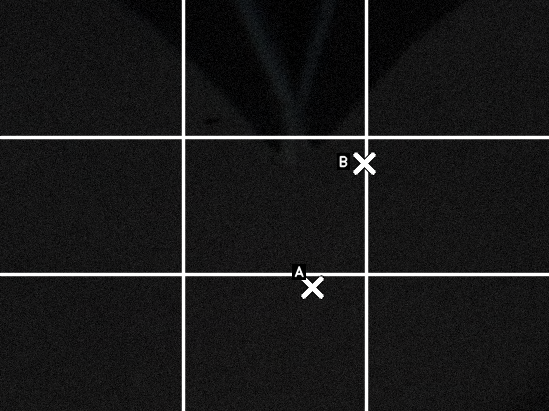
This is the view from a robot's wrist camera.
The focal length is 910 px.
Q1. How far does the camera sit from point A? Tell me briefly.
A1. The depth of point A is 14.4 inches.

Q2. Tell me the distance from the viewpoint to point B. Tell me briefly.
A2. The estimated depth of point B from the camera is 12.2 inches.

